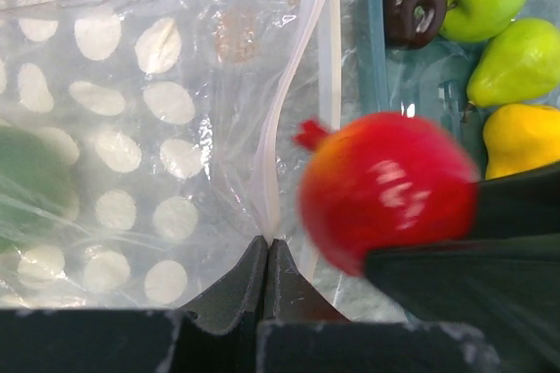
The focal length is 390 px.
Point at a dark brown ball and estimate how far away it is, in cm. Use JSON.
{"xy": [414, 6], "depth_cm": 28.6}
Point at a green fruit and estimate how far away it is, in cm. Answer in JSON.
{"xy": [14, 195], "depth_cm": 25.7}
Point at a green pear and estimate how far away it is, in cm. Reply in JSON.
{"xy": [520, 60], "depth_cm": 33.3}
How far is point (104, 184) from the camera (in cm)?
27.6
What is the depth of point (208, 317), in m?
0.075
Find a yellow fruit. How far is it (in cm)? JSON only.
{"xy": [527, 136], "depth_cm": 34.1}
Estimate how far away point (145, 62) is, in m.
0.281
